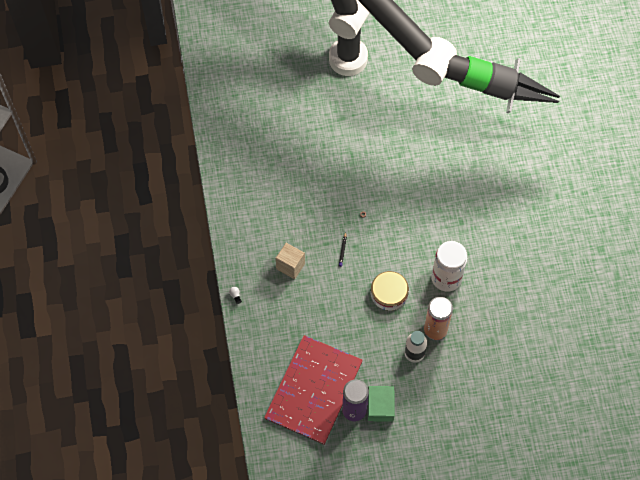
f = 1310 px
Q: Depth of the book near (313, 389) from the viewer, in metres? No need to be exact.
A: 2.9 metres or so.
Q: What distance separates the can near (355, 400) from the camera, in metres? No need to be exact.
A: Somewhere near 2.7 metres.
Q: From this vantage point, how far off is the block near (290, 261), in metres? No need to be exact.
A: Around 2.9 metres.
Q: Give the depth of pixel (342, 251) relative to the camera. (in metres) No need to be exact.
A: Around 3.0 metres.
Q: which of pixel (447, 21) and pixel (23, 331) does the camera see from farther away
A: Probably pixel (23, 331).
Q: Please report the distance between the lens and pixel (263, 210). (in metres) No need to be exact.
A: I'd say 3.0 metres.
